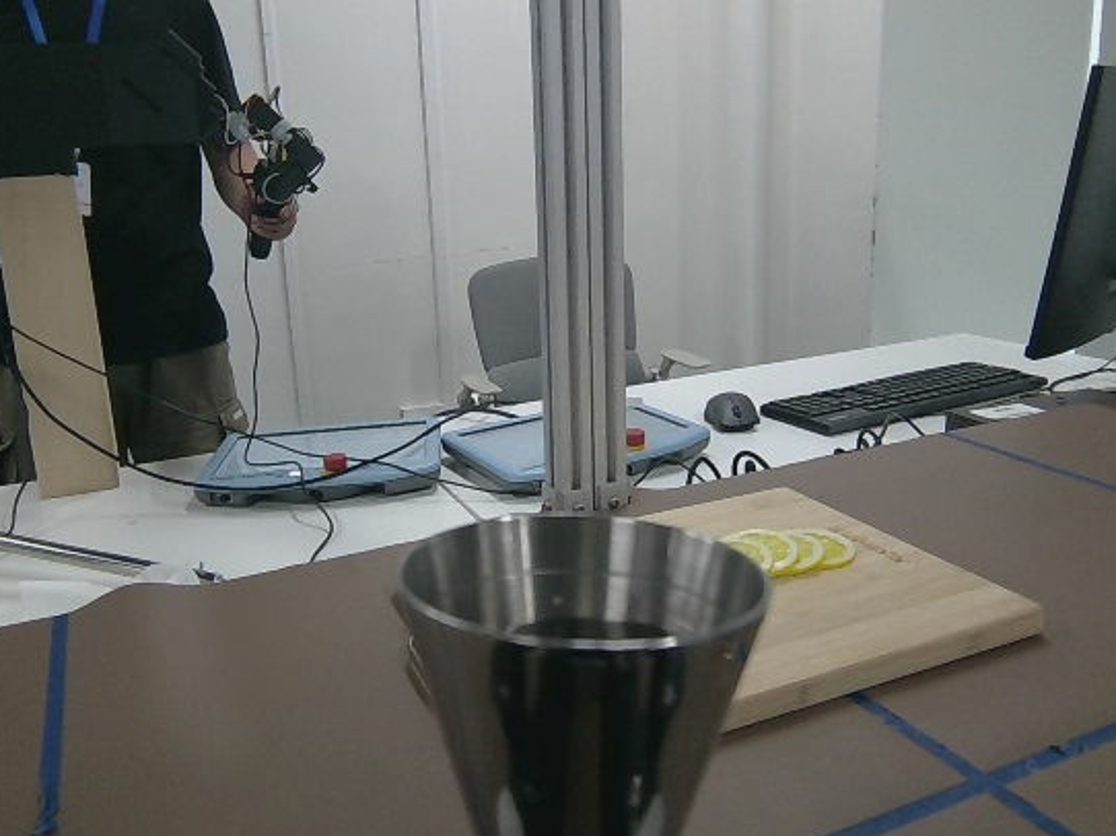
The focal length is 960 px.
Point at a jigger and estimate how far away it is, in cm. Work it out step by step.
Pixel: (575, 740)
Opposite edges: (427, 692), (731, 692)
Span in pixels = 731 - 427 = 304 px
True span ≈ 7.9 cm
Depth = focal length * true span / span in pixels = 960 * 7.9 / 304 = 24.9 cm
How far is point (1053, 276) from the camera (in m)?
1.040
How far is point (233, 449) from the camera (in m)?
1.262
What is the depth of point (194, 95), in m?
1.173
